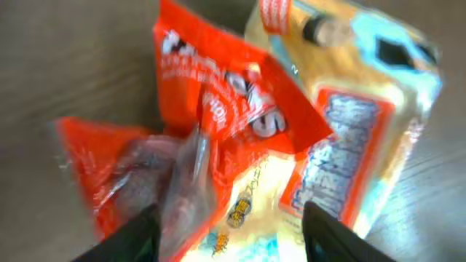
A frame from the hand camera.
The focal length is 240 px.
Sideways adjustment for the yellow snack packet at (x=364, y=131)?
Right 7.8 centimeters.
In the wrist view, how should the gripper be shifted to sit in line with the red snack packet at (x=218, y=124)?
Left 0.8 centimeters and up 1.9 centimeters.
if the hand moves 4 centimeters straight ahead, does it still fall short of the yellow snack packet at (x=364, y=131)
Yes.
